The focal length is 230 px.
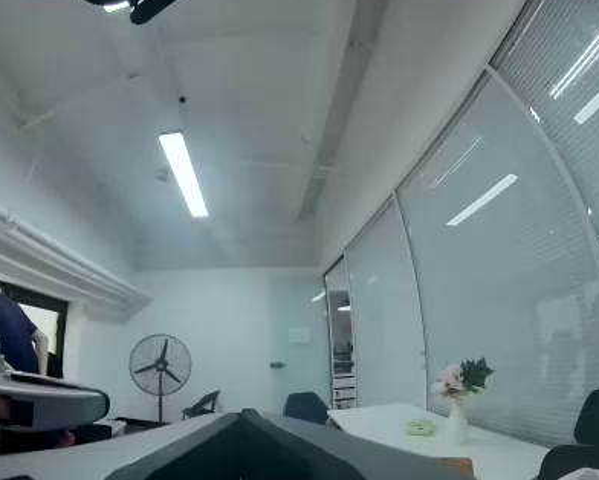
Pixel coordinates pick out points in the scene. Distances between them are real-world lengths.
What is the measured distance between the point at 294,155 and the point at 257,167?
0.48 metres

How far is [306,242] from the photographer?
12.622ft

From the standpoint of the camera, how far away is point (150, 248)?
3313 mm

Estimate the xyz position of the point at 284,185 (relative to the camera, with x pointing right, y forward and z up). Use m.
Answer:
(-0.193, 3.373, 0.776)

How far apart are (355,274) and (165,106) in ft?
8.41

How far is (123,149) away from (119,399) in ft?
11.05

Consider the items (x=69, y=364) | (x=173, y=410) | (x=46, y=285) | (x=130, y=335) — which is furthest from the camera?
(x=130, y=335)

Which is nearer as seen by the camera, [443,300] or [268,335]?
[443,300]

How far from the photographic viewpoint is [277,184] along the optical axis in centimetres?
333.1

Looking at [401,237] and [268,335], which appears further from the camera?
[268,335]

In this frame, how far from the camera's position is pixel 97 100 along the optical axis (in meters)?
1.58

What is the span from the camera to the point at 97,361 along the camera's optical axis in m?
2.13

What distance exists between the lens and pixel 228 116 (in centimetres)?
227.3

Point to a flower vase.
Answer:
[459, 395]

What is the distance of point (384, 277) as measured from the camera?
1979 millimetres

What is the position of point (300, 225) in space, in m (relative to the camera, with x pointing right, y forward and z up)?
(0.016, 3.993, 0.246)

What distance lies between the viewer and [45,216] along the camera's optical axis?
1448mm

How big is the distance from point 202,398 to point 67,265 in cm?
222.3
